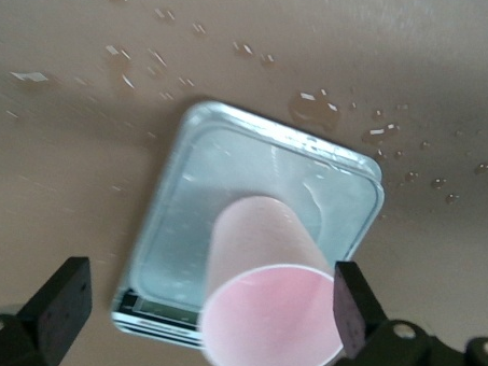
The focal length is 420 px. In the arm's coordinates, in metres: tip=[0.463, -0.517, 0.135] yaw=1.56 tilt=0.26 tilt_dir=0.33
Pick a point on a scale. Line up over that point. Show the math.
Scale: at (205, 187)
Going straight down, the gripper lands at: (207, 170)
Gap right in the image ≈ -0.002 m
Gap up in the image ≈ -0.012 m
Image right, in the arm's axes = (cos(yaw), sin(yaw)) = (cos(1.56), sin(1.56)) = (0.011, 1.000)
Image up, in the arm's axes = (-sin(yaw), cos(yaw)) = (-1.000, 0.011)
Move = gap right × image right + gap up × image up = -0.002 × (0.011, 1.000) + (-0.012) × (-1.000, 0.011) = (0.012, -0.002) m
Target = tip + move = (0.463, -0.517) + (0.012, -0.002) = (0.475, -0.519) m
Length of the move = √(0.012² + (-0.002)²) = 0.012 m
Lined up before moving (within 0.02 m)? 0.012 < 0.02, so yes
